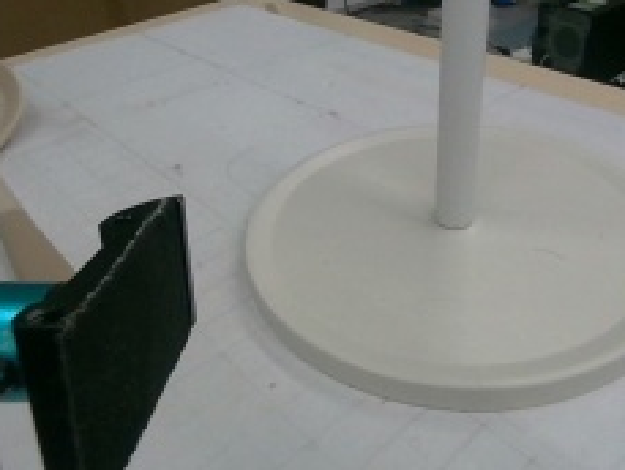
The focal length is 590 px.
Operator: What's the depth to the spot at pixel (132,168)? Give it in inches. Round it. Answer in a sentence.
Robot: I'd say 15 in.
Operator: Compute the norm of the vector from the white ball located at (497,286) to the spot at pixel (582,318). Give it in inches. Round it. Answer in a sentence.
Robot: This image doesn't seem to have a white ball in it.
